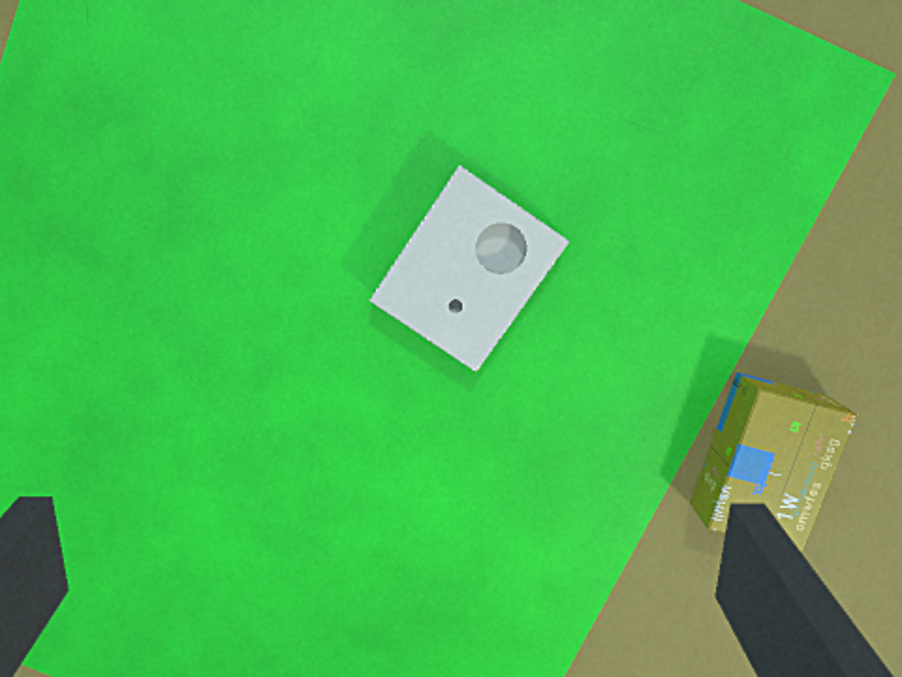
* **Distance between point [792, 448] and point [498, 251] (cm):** 14
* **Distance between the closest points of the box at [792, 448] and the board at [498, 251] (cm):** 9
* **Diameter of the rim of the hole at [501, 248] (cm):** 2
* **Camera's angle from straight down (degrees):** 12
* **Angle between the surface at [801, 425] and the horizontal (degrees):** 0
